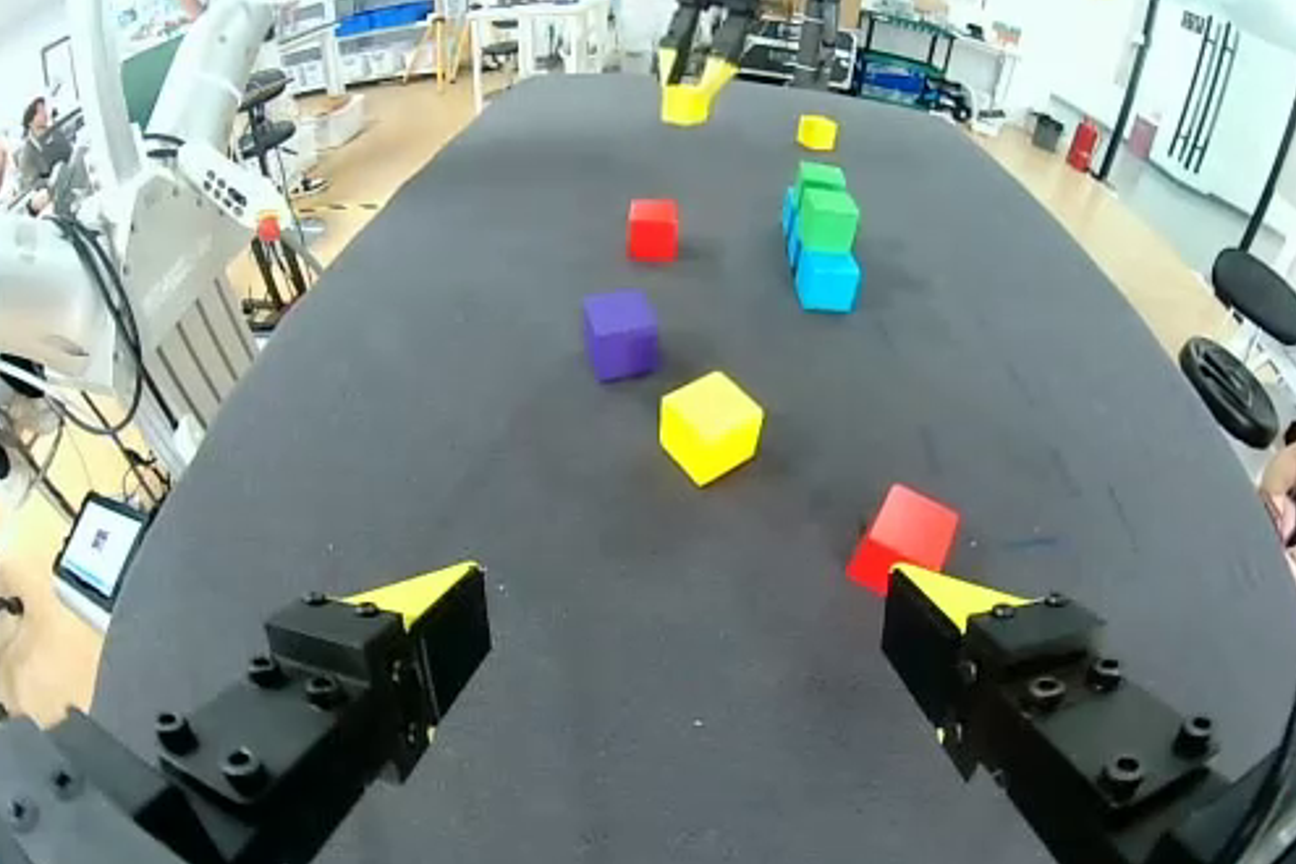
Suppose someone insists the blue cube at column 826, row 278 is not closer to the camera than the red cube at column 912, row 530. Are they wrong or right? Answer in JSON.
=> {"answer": "right"}
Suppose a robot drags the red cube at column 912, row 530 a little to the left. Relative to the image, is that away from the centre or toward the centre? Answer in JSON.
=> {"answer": "toward the centre"}
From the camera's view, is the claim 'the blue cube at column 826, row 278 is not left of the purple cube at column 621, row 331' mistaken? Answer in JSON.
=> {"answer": "no"}
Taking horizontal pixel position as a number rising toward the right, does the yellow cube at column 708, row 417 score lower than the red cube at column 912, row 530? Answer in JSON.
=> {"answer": "yes"}
